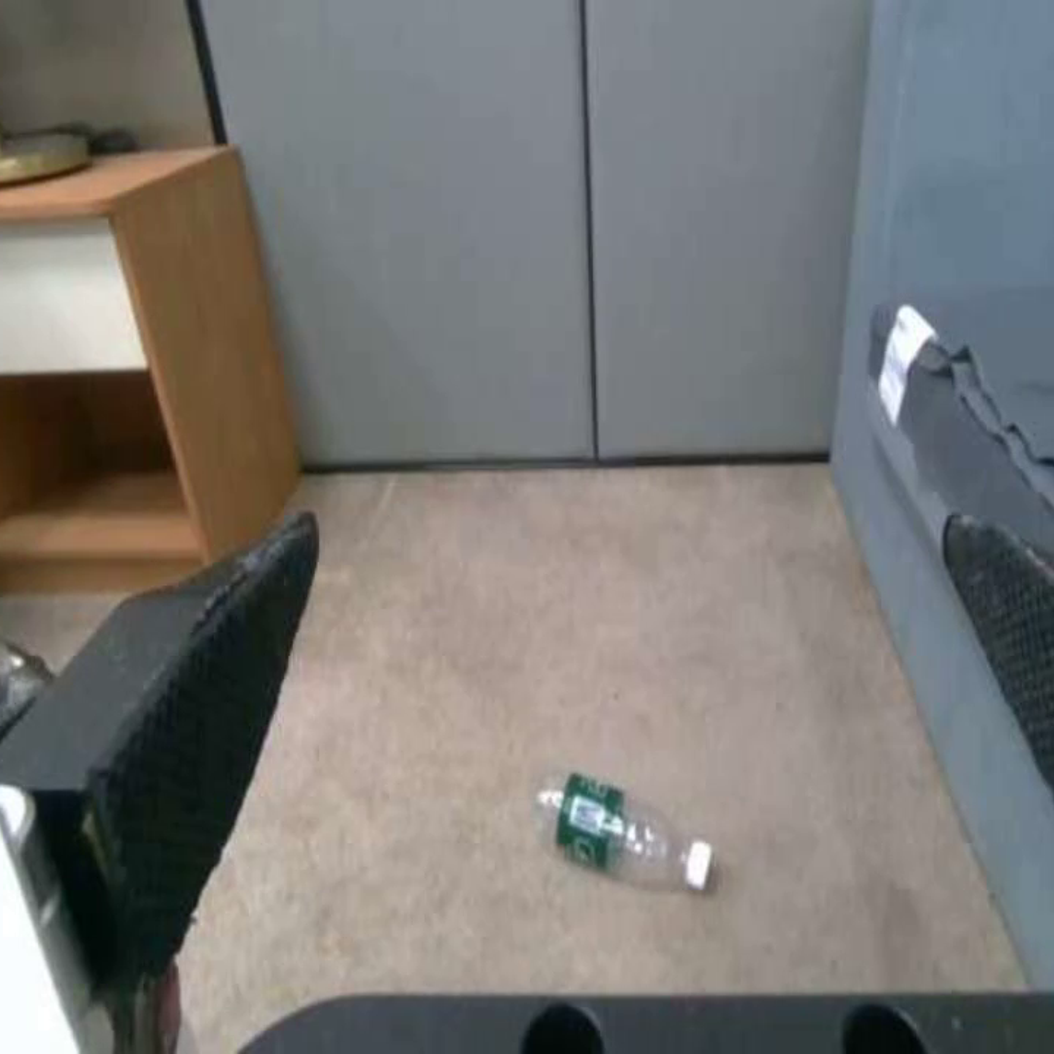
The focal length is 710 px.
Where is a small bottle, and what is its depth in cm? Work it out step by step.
Pixel: (624, 836)
Endpoints: (535, 801), (715, 873)
Size in pixels = √((715 - 535)² + (873 - 801)²) = 194 px
Real size ≈ 20.6 cm
Depth = focal length · real size / size in pixels = 710 · 20.6 / 194 = 75.4 cm
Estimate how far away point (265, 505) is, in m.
1.270
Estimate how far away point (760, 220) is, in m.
1.191
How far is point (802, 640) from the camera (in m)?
0.984
